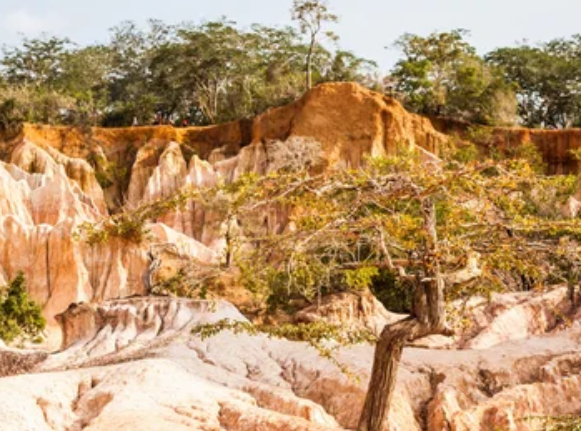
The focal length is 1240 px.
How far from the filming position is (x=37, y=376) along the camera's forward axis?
53.5 ft

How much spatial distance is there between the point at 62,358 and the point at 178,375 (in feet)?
15.3

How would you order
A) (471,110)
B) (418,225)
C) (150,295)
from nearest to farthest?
1. (418,225)
2. (150,295)
3. (471,110)

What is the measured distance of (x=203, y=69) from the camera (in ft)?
195

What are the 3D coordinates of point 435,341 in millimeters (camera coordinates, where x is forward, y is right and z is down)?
(24355, 2826, 2474)

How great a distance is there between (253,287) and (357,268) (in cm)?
1221

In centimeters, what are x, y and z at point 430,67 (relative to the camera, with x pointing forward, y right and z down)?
(5482, 609, -647)

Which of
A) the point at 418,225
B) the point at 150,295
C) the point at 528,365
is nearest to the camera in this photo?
the point at 418,225

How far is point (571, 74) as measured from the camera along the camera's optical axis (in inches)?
2329

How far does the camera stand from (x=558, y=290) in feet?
89.0

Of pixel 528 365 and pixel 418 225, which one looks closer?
pixel 418 225

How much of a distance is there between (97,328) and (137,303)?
0.89 meters

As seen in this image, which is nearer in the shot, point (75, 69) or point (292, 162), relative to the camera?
point (292, 162)

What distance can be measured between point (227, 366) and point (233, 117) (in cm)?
3814

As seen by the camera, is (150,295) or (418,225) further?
(150,295)

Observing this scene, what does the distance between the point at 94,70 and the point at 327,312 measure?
3807cm

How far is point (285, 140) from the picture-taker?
49.4 m

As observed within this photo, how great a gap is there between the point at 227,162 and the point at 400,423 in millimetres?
33005

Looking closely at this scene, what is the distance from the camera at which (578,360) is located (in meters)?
19.2

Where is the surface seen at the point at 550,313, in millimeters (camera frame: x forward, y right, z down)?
(26166, 5409, 2054)

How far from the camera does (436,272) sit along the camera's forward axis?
1073 cm

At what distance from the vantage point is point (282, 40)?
61.5m

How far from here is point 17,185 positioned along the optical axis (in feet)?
140
